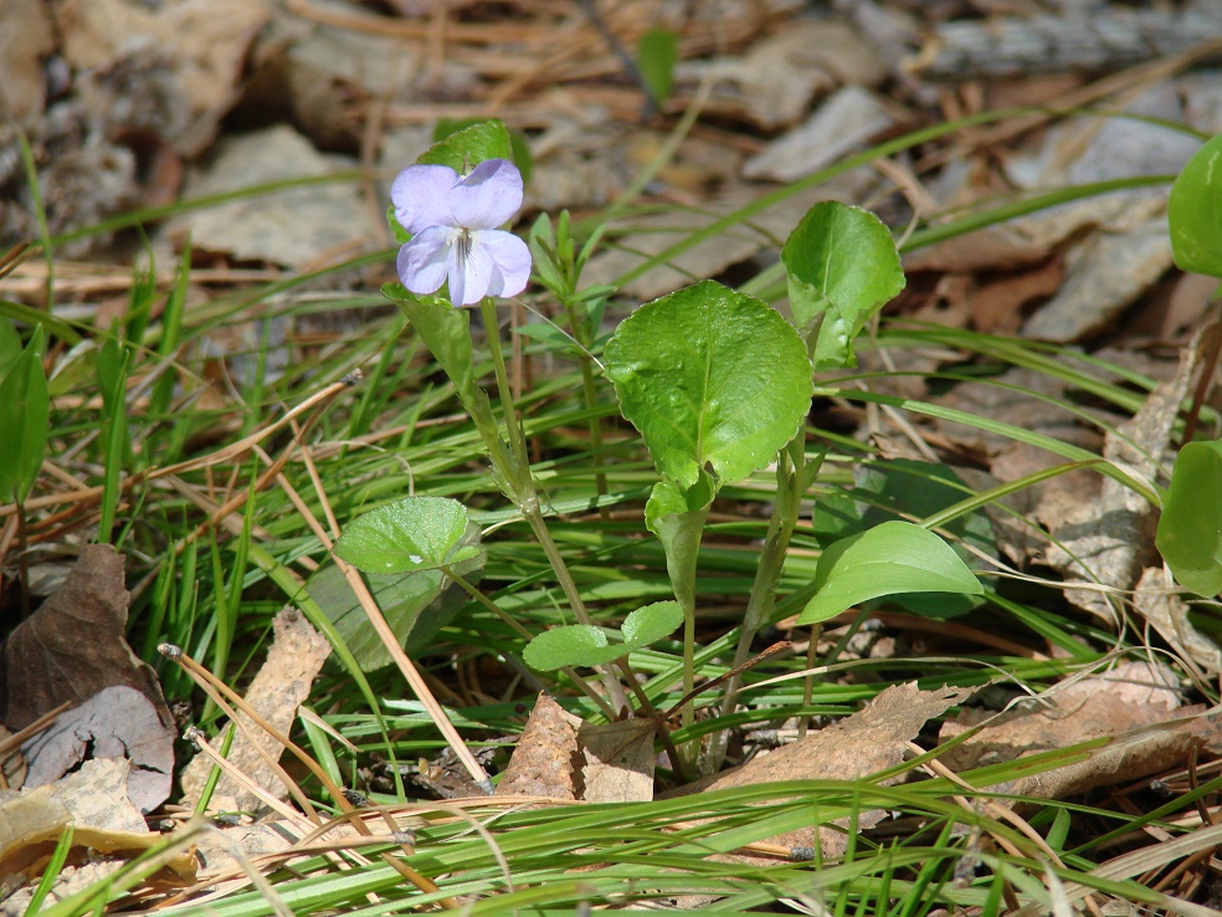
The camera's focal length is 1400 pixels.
Query: How broad is the violet plant? Use centimetres.
Result: 9.2 cm.
Query: Set the gripper width for the violet flower: how wide is it? Use centimetres.
Result: 1.8 cm.
Query: What is the distance between the camera and the fallen brown leaf at [842, 754]? Use centimetres.
Result: 19.3 cm.
Query: length the green stem at [532, 496] please
Use centimetres.
Result: 5.8 cm.
